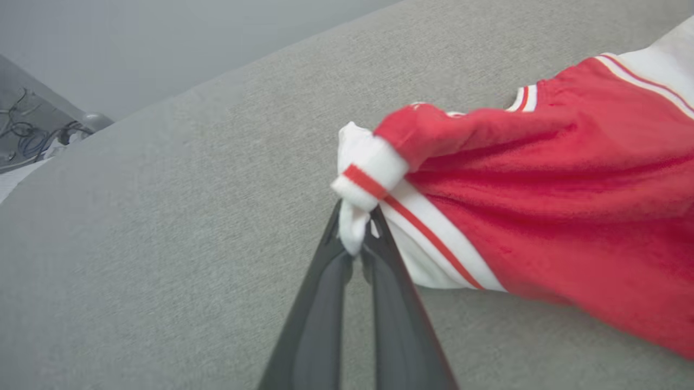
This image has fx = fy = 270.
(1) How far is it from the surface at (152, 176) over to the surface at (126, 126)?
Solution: 4.3 inches
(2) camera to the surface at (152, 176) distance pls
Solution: 9.7 inches
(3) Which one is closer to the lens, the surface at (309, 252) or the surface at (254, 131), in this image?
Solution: The surface at (309, 252)
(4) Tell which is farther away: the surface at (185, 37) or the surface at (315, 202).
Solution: The surface at (185, 37)
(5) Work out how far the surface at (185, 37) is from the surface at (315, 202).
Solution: 17.6 inches
